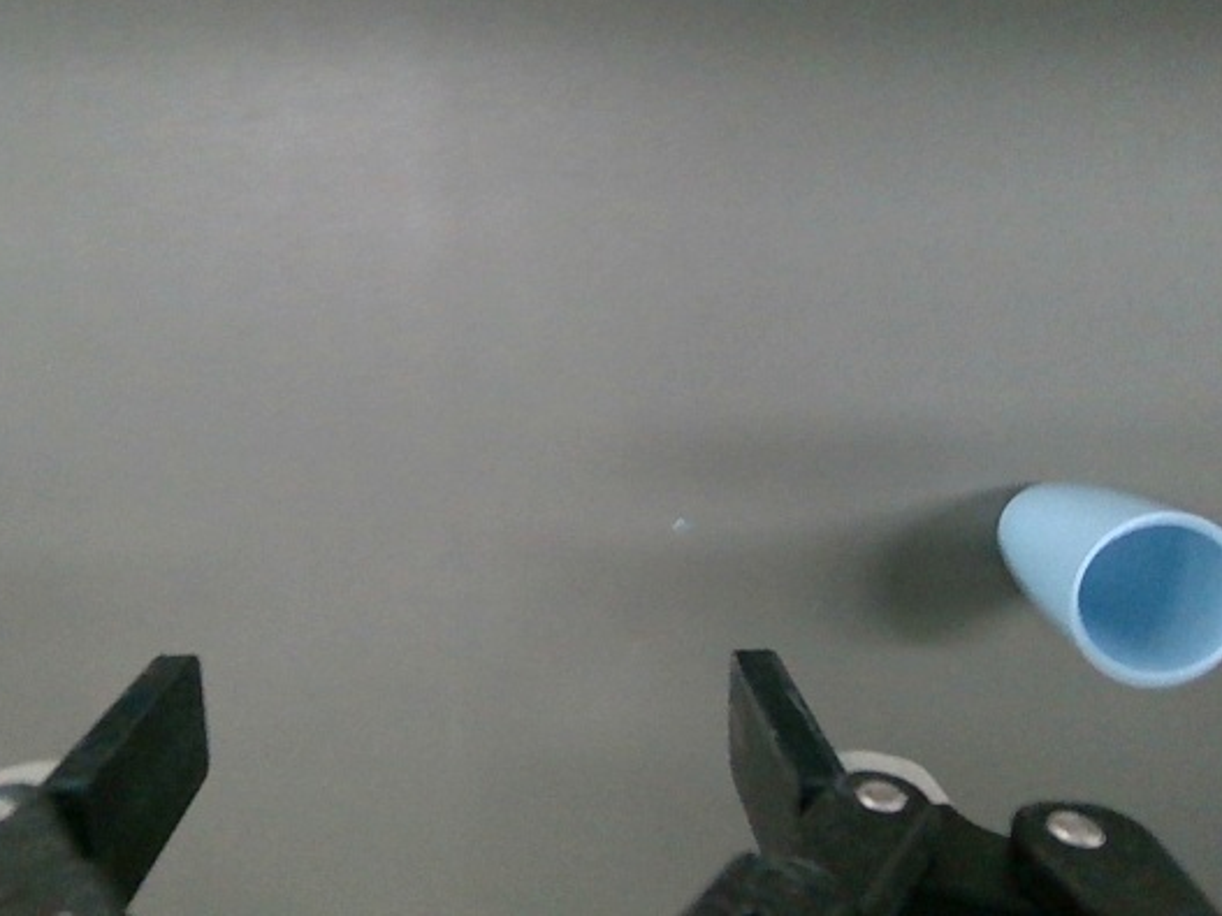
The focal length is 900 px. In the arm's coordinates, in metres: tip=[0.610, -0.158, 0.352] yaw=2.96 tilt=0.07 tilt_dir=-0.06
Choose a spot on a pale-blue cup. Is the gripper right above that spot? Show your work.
Pale-blue cup: at (1155, 624)
Spot straight below the gripper: (555, 417)
Gap right in the image ~ 0.301 m
Gap up in the image ~ -0.098 m
Image right, in the arm's axes = (cos(yaw), sin(yaw)) = (cos(2.96), sin(2.96)) = (-0.984, 0.181)
Image up, in the arm's axes = (-sin(yaw), cos(yaw)) = (-0.181, -0.984)
Move = gap right * image right + gap up * image up = 0.301 * (-0.984, 0.181) + (-0.098) * (-0.181, -0.984) = (-0.278, 0.151) m
Target = tip + move = (0.610, -0.158) + (-0.278, 0.151) = (0.332, -0.007) m
Length of the move = sqrt((-0.278)**2 + 0.151**2) = 0.316 m
Lined up (within 0.02 m)? 0.316 >= 0.02, so no
